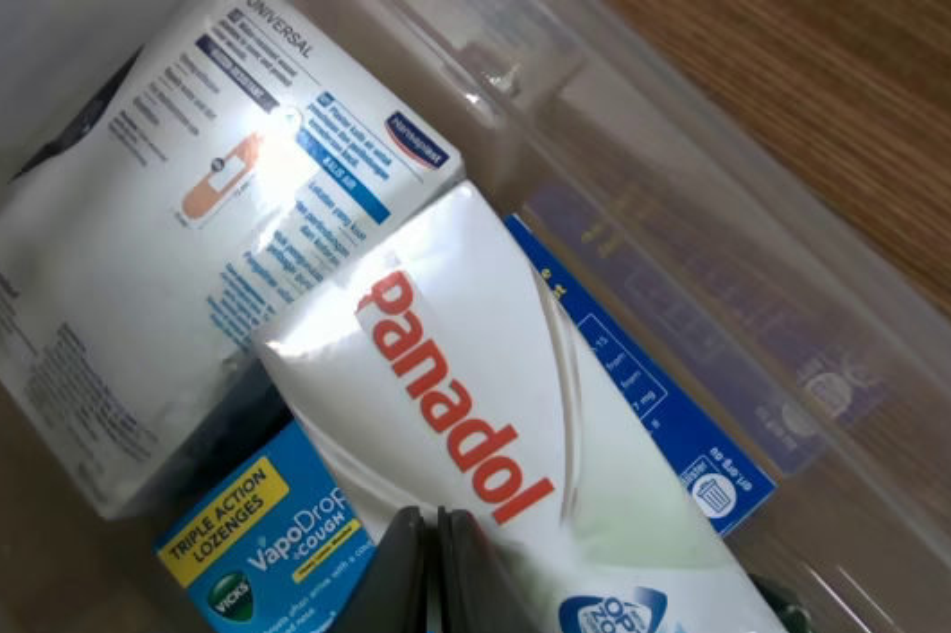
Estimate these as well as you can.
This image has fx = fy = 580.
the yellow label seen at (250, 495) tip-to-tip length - 32 millimeters
